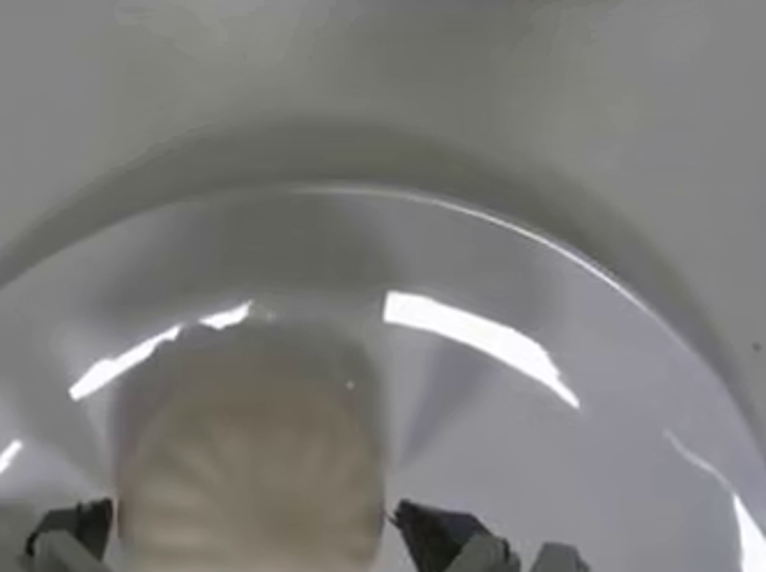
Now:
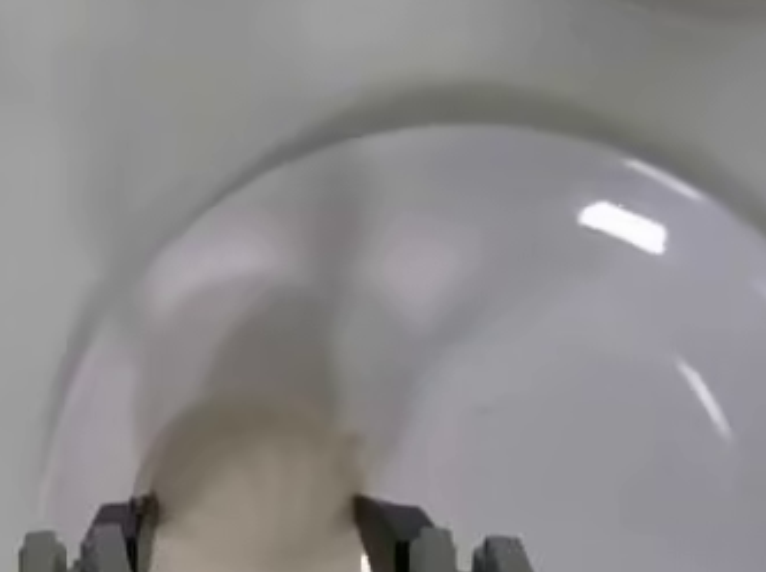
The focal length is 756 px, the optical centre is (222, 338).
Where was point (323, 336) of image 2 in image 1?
[115, 464]
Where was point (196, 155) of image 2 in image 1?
out of view
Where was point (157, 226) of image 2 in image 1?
out of view
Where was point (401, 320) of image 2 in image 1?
hidden
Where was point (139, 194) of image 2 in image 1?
out of view
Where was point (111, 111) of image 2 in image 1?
out of view
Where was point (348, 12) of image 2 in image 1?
[85, 46]
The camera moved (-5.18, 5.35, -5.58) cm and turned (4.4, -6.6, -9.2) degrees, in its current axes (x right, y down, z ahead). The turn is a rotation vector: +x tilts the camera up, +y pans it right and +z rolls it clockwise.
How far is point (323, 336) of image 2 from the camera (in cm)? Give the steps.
Same point in image 1: (115, 464)
Lens distortion: small
With the camera's turn undone = (115, 464) rotated by (-4.4, 6.6, 9.2) degrees = (178, 511)
Shift in y = 511 - 336 = 175 px
Pixels from centre = 511 - 338 = 173 px
Depth = (focal length * move down - pixels from centre * move ahead) / shift = (756 * 5.35 - 173 * (-5.58)) / 175 = (4044.6 - (-965.34)) / 175 = 5009.94 / 175 = 28.6 cm
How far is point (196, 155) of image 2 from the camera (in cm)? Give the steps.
Same point in image 1: out of view, so can't triangulate
Depth ≈ 30.0 cm
